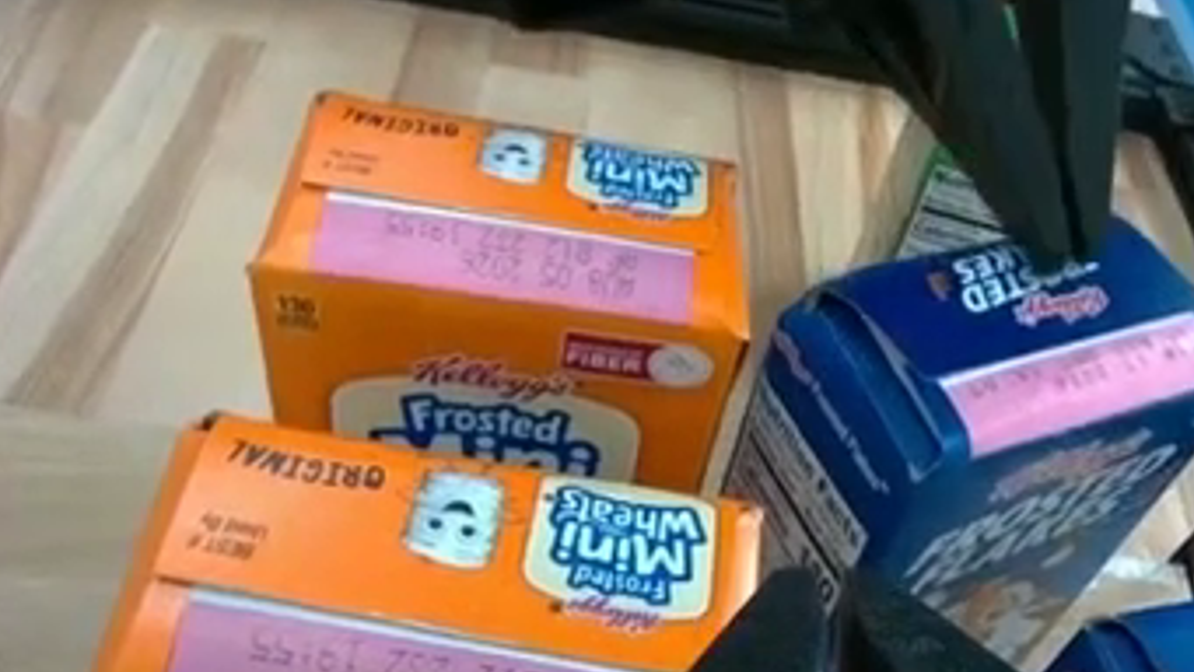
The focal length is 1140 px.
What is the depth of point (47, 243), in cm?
36.5
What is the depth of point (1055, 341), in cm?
18.1
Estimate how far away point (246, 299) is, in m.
0.37
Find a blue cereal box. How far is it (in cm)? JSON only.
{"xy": [996, 397], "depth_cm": 17.2}
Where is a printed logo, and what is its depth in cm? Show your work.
Pixel: (635, 180)
Endpoints: (573, 168), (704, 192)
Size in pixels = √((704 − 573)² + (192 − 168)²) = 133 px
True size ≈ 2.1 cm
Depth = focal length × true size ÷ size in pixels = 1140 × 2.1 ÷ 133 = 18.0 cm
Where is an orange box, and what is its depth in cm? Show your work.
Pixel: (495, 271)
Endpoints: (264, 250), (747, 338)
Size in pixels = √((747 − 264)² + (338 − 250)²) = 491 px
True size ≈ 7.0 cm
Depth = focal length × true size ÷ size in pixels = 1140 × 7.0 ÷ 491 = 16.3 cm
